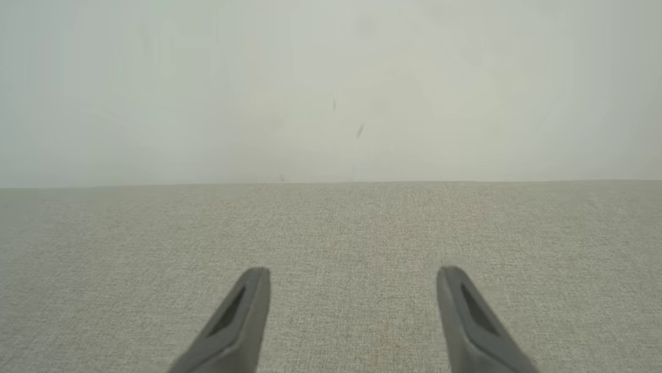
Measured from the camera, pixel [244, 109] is 57.4 centimetres away.
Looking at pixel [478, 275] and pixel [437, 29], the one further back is pixel [437, 29].
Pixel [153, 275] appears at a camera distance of 29.4 centimetres.
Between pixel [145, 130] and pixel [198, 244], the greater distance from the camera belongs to pixel [145, 130].
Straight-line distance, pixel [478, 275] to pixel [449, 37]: 33.3 centimetres.
